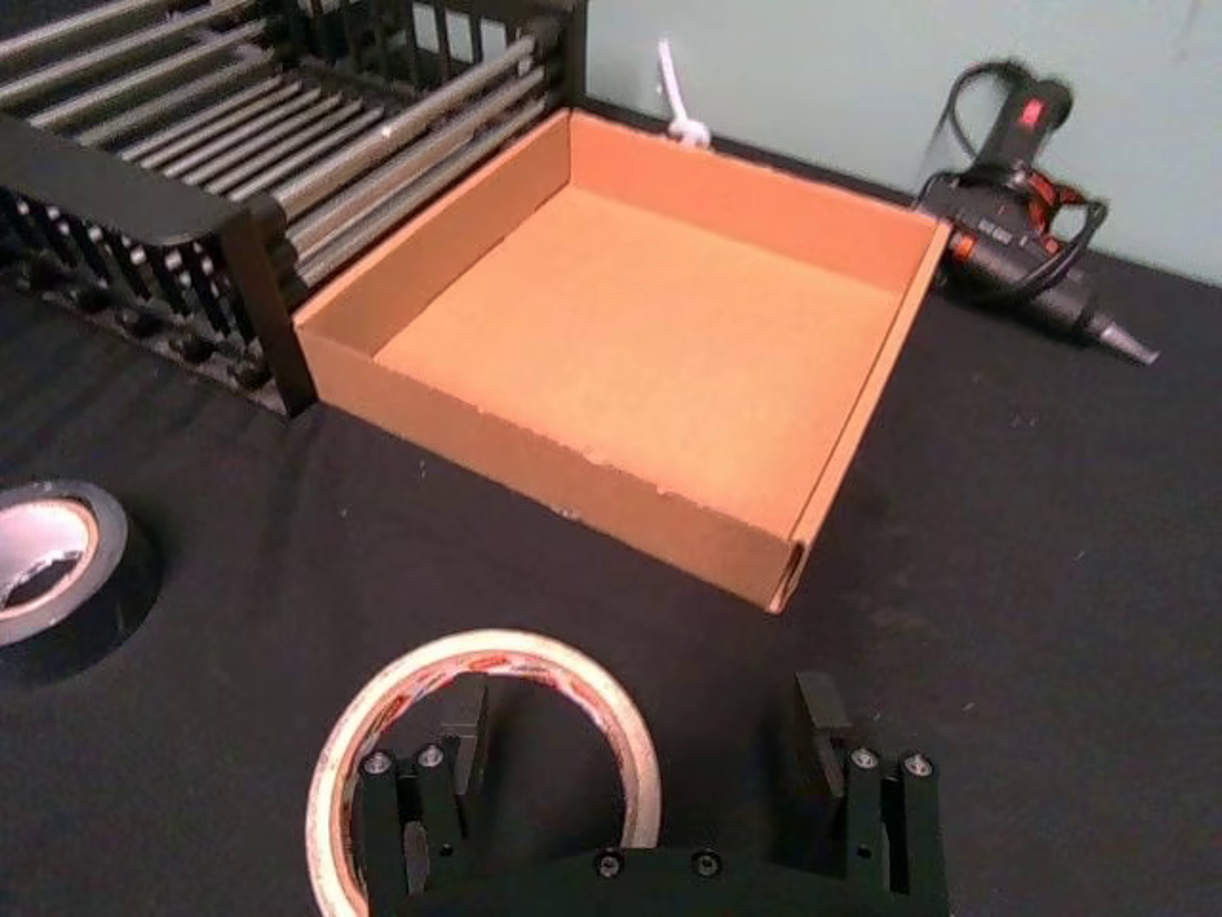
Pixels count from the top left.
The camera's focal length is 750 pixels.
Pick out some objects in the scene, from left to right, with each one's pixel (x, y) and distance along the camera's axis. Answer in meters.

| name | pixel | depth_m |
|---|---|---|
| black tape roll | [79, 577] | 0.217 |
| black roller conveyor | [180, 178] | 0.391 |
| beige masking tape roll | [337, 887] | 0.179 |
| white cable tie | [684, 128] | 0.435 |
| orange cardboard box | [686, 356] | 0.322 |
| black heat gun | [1003, 253] | 0.334 |

